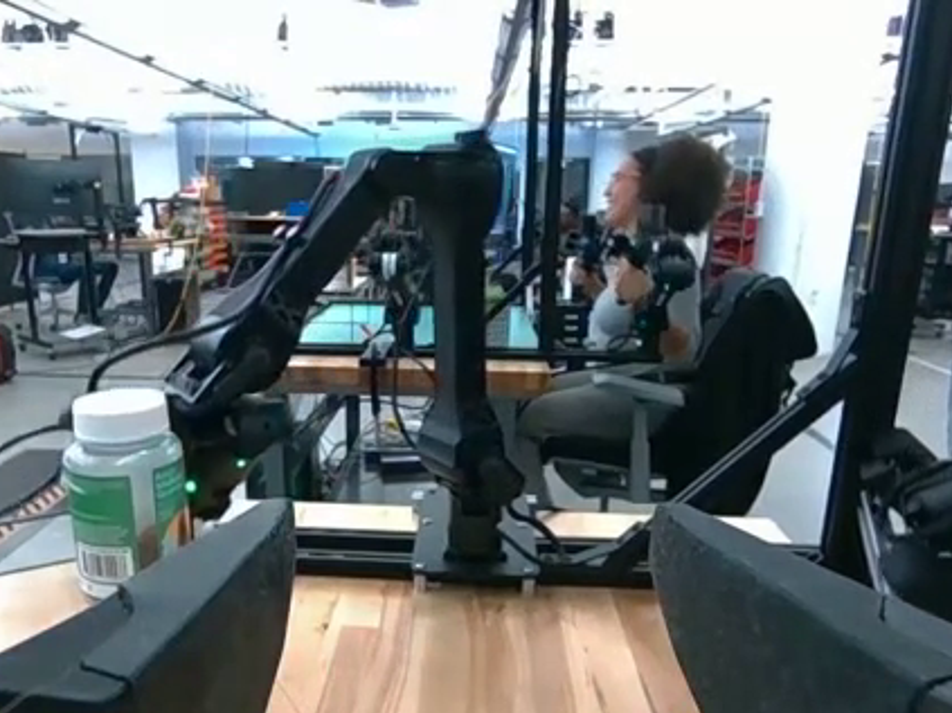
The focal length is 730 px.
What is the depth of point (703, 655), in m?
0.091
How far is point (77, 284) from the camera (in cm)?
554.5
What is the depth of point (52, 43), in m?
5.063
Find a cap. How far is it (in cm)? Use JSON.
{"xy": [118, 414], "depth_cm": 39.3}
